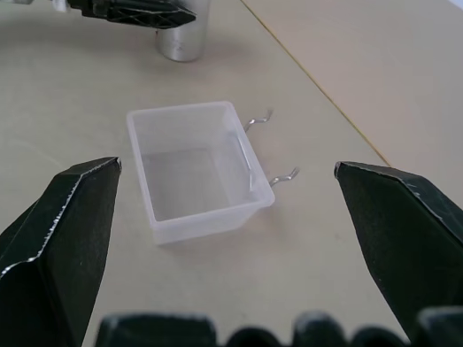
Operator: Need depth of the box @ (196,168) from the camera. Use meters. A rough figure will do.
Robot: It's 0.26 m away.
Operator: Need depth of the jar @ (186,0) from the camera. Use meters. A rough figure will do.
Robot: It's 0.31 m away.
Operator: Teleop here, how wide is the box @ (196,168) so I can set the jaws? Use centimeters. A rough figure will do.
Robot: Something like 8 cm.
